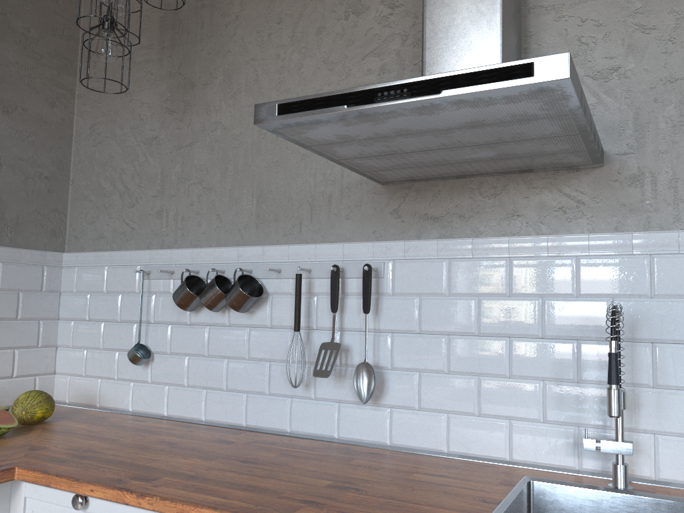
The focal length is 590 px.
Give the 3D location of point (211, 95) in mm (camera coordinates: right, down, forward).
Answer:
(-637, -658, 2414)

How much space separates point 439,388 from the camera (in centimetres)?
183

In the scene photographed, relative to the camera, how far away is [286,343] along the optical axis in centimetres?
209

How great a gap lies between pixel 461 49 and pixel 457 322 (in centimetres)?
81

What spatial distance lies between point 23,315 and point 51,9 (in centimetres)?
139

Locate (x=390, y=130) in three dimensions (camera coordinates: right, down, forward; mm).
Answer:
(54, -299, 1406)

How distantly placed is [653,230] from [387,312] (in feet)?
2.71

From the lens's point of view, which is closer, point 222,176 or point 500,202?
point 500,202

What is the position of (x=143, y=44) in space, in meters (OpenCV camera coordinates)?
(-0.99, -0.94, 2.62)

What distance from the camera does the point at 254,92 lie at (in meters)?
2.32

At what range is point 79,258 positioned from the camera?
2610 millimetres

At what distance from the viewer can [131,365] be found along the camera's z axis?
2414 mm

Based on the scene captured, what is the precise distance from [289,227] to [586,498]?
1.30 m

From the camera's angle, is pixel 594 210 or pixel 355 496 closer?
pixel 355 496

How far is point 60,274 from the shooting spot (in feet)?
8.67

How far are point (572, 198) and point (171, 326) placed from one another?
158 cm

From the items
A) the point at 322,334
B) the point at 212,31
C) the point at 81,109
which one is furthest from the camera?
the point at 81,109

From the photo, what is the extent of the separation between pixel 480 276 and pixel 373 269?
349 mm

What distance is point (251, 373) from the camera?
2.15 metres

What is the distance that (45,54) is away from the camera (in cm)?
265

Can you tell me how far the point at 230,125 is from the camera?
7.73 feet

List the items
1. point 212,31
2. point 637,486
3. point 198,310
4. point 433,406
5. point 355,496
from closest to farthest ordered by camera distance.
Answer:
1. point 355,496
2. point 637,486
3. point 433,406
4. point 198,310
5. point 212,31

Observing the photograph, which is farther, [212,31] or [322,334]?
[212,31]
